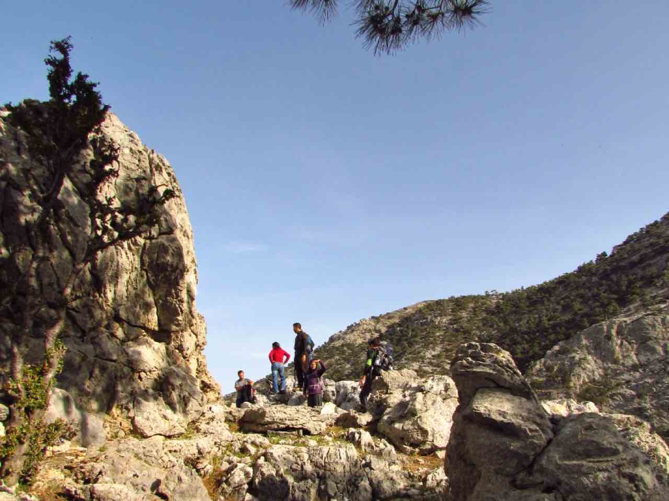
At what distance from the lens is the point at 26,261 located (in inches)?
431

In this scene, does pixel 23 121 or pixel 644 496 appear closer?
pixel 644 496

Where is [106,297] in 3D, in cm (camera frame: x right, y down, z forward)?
(-598, 123, 1250)

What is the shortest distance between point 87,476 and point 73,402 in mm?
2449

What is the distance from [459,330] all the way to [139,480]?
36.2m

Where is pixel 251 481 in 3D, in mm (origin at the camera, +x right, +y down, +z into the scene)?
(-1650, 4602, 9492)

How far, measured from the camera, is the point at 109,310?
492 inches

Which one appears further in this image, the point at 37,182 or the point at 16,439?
the point at 37,182

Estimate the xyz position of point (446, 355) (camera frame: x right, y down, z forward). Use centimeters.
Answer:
(831, 783, 3550)

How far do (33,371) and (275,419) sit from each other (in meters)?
5.91

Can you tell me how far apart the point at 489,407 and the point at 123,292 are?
9920 millimetres

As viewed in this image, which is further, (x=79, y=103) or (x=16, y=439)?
(x=79, y=103)

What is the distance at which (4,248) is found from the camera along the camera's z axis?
10766 millimetres

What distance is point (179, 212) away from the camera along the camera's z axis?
52.5 ft

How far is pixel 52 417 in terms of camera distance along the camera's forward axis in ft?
30.8

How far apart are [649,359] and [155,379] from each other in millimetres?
20917

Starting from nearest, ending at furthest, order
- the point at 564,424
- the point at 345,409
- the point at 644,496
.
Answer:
the point at 644,496 < the point at 564,424 < the point at 345,409

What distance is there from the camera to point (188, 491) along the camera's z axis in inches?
340

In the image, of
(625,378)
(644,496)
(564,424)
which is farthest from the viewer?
(625,378)

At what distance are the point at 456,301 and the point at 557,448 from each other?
4532cm

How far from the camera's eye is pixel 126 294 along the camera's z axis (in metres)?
13.0

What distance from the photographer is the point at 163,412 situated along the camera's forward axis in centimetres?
1184

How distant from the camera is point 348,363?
38.5 m
